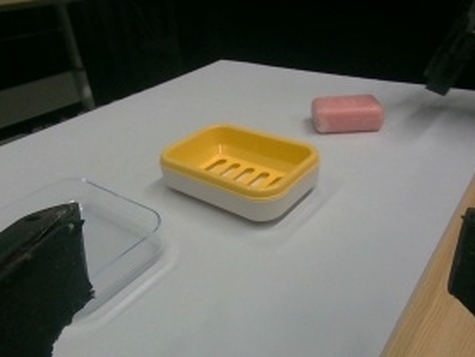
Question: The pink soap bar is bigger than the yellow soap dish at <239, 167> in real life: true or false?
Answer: false

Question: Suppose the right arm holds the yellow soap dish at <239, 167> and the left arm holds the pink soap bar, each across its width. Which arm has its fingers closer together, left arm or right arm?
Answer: left arm

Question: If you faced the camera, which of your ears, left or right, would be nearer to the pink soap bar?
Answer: left

